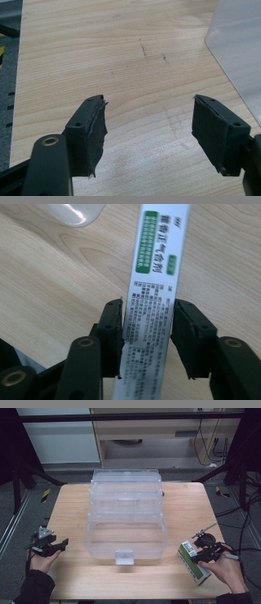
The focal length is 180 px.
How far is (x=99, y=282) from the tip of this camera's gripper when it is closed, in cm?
10.1

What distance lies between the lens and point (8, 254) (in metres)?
0.20

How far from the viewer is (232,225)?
0.19 meters

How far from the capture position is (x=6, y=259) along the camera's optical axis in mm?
201

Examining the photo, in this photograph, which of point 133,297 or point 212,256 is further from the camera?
point 212,256

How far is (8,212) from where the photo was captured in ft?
0.66

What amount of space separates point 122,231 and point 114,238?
0.040 ft

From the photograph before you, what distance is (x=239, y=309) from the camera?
7.59 inches

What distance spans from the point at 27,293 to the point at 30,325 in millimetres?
36

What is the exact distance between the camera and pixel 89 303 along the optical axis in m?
0.20

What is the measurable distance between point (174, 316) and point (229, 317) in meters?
0.13

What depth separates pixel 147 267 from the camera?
0.319ft

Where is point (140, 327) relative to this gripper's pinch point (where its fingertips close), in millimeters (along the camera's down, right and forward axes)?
(6, -4, -15)

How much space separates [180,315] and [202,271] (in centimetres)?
12.4

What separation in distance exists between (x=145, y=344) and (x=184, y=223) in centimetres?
6.9

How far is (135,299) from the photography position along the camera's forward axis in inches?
3.85

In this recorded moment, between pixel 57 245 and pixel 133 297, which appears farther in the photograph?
pixel 57 245

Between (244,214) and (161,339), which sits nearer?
(161,339)

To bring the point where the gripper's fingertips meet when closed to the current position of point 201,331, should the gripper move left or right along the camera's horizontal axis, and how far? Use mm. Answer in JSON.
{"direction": "right", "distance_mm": 19}

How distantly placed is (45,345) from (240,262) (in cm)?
23.6

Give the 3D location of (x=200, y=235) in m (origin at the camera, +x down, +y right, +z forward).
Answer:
(-0.073, 0.077, 0.193)

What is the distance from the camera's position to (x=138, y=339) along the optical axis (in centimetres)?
9.7

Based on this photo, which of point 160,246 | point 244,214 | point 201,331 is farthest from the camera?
point 244,214

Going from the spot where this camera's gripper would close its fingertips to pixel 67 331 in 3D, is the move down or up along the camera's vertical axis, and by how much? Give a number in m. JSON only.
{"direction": "down", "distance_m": 0.025}

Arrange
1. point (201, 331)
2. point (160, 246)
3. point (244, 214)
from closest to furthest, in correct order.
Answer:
point (201, 331) < point (160, 246) < point (244, 214)

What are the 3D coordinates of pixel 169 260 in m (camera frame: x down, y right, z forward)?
(-0.023, 0.021, 0.097)

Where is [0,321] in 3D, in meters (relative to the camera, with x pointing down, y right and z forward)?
(0.022, -0.148, 0.201)
